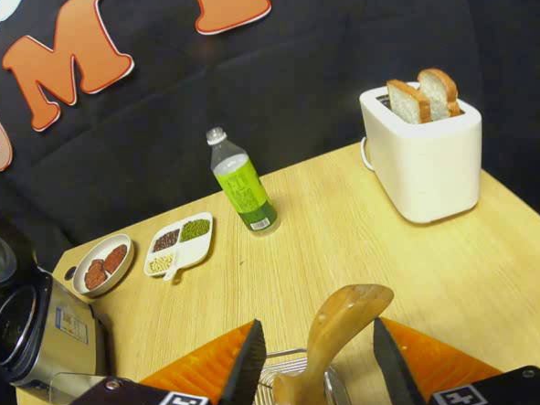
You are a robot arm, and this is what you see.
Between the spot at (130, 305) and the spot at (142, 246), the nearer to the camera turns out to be the spot at (130, 305).
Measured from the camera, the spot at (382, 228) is 39.5 cm away.
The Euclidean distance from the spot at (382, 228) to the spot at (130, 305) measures 46.5 cm.
